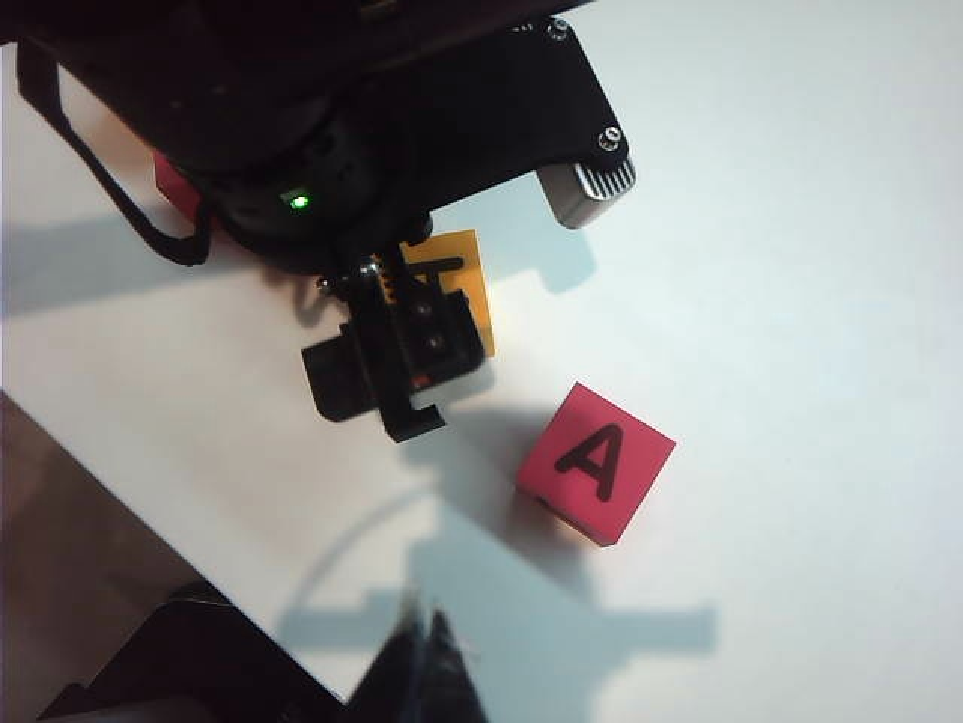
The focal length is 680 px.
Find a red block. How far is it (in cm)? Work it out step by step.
Location: (596, 458)
Opposite edges: (561, 516), (626, 413)
Apparent size = √((626 - 561)² + (516 - 413)²) = 122 px
Physical size ≈ 5.3 cm
Distance = focal length · physical size / apparent size = 680 · 5.3 / 122 = 29.5 cm
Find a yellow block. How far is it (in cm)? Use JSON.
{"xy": [446, 252], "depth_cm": 32.1}
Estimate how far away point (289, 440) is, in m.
0.351
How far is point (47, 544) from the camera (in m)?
1.081
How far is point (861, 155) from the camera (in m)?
0.383
